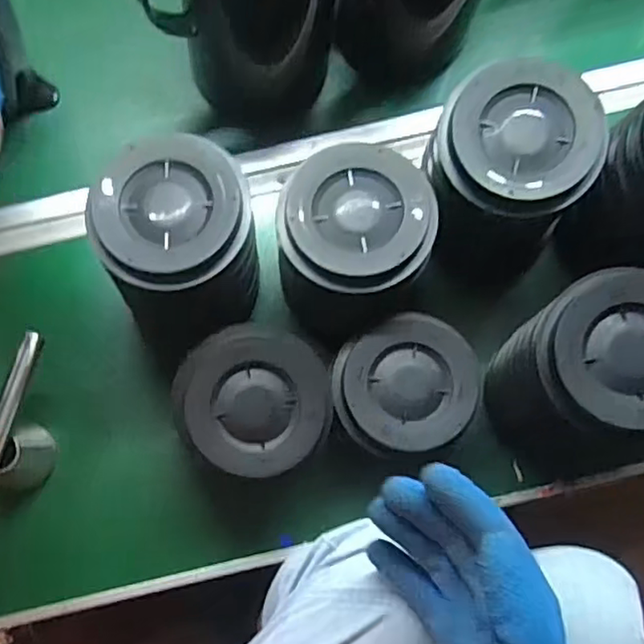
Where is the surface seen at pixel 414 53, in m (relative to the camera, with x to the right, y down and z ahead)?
(0.077, -0.227, 0.613)

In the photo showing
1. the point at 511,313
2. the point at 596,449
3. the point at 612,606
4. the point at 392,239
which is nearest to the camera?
the point at 612,606

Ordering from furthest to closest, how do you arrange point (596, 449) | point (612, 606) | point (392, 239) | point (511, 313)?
point (511, 313), point (596, 449), point (392, 239), point (612, 606)

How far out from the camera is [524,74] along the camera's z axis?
1.682 ft

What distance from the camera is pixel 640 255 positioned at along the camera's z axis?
59.5 cm

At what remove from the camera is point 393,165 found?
518 mm

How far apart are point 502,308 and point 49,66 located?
1.596 feet

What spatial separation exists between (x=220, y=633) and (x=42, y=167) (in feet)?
1.675

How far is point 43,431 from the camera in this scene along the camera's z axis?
1.718ft

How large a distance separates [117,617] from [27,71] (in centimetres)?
54.4

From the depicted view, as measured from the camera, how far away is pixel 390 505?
1.227 feet

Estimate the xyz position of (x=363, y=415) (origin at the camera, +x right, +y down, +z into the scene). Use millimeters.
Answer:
(32, 79, 498)

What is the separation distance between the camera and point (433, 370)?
0.517 metres

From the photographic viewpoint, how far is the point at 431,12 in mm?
584

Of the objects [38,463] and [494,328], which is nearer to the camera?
[38,463]

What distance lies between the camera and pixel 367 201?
1.671ft

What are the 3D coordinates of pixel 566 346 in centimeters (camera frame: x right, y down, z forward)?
(16.9, 2.2, 45.1)

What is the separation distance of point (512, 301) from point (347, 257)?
194 mm

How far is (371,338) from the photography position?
51.6cm

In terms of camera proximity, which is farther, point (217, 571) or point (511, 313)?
point (511, 313)

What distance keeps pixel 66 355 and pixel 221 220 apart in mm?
200

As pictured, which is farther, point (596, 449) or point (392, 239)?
point (596, 449)

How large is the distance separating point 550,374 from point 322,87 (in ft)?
1.170
